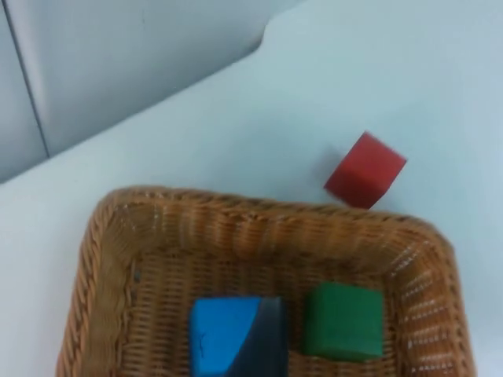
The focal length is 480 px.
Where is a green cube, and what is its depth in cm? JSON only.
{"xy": [343, 321], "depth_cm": 35.8}
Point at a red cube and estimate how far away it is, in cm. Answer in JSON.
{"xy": [364, 176], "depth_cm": 43.9}
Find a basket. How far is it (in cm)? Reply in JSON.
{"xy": [161, 247], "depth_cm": 40.4}
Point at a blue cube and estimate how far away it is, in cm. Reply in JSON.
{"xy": [238, 333], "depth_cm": 33.7}
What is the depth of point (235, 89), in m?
0.514
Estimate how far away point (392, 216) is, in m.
0.405
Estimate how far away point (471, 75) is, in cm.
61.0
